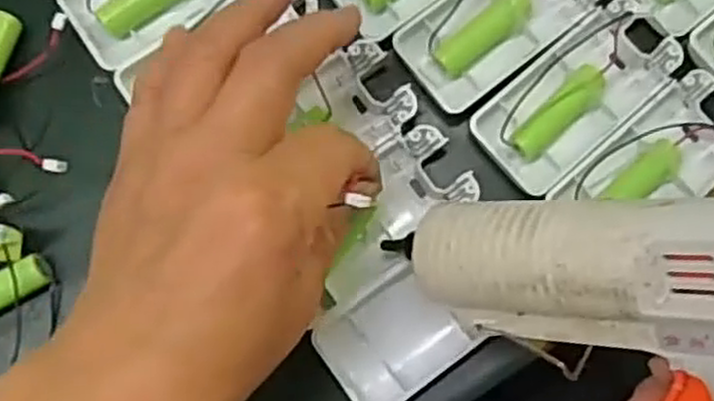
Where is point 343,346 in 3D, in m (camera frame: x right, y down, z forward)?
(-0.005, 0.061, 0.337)

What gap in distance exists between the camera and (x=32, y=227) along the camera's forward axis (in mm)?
350

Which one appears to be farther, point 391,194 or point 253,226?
point 391,194

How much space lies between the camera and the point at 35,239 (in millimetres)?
351

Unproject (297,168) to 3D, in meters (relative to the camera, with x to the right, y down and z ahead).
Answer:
(-0.019, -0.010, 0.257)

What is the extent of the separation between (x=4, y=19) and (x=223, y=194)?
172 mm

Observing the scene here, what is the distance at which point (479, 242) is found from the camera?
10.82 inches

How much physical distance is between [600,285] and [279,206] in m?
0.103

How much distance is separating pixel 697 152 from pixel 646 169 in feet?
0.090

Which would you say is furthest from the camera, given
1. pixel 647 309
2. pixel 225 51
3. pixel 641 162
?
pixel 641 162

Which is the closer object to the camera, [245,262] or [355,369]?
[245,262]

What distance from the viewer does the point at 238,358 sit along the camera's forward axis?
0.258 meters

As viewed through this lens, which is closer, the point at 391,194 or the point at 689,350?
the point at 689,350

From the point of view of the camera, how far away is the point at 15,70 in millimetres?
360

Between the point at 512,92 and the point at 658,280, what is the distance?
5.18 inches

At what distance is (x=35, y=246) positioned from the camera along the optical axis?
35.1 cm

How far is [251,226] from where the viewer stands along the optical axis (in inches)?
9.73

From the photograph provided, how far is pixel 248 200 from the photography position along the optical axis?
0.248 m

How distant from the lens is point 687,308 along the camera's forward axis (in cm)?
23.3

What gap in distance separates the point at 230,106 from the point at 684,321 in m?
0.161

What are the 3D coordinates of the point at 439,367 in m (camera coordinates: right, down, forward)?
(0.034, 0.068, 0.324)

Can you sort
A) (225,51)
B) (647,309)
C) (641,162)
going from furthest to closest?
(641,162)
(225,51)
(647,309)

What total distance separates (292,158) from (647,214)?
11.5 cm
